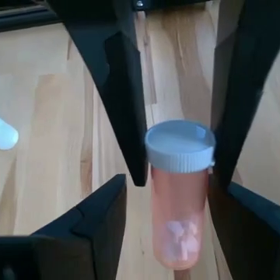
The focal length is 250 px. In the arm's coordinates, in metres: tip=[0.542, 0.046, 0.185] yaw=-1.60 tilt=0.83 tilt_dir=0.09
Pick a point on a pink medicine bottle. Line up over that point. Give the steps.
Pink medicine bottle: pixel (179, 210)
Where the gripper would land: (171, 182)
Offset right in the picture ≈ 0.002 m
Offset up in the picture ≈ -0.014 m
Picture right, in the arm's axes = (cos(yaw), sin(yaw)) = (cos(-1.60), sin(-1.60)) = (-0.029, -1.000)
Picture up, in the arm's axes = (-sin(yaw), cos(yaw)) = (1.000, -0.029)
Move = offset right * picture right + offset up * picture up = 0.002 * (-0.029, -1.000) + (-0.014) * (1.000, -0.029) = (-0.014, -0.002) m
New position = tip + move = (0.542, 0.046) + (-0.014, -0.002) = (0.528, 0.044) m
Length of the move = sqrt((-0.014)^2 + (-0.002)^2) = 0.014 m
Already lined up (within 0.02 m)? 0.014 < 0.02, so yes
